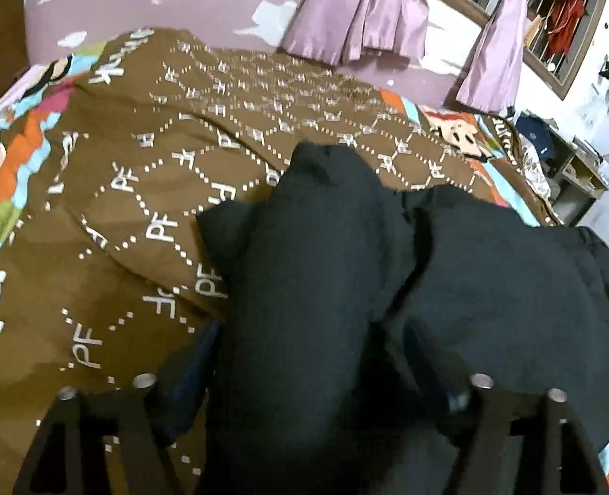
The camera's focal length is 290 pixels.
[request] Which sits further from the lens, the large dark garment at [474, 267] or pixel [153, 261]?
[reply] Pixel [153, 261]
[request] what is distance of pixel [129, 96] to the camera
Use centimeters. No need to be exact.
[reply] About 39 centimeters
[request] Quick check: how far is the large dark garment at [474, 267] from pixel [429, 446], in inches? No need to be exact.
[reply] About 4 inches
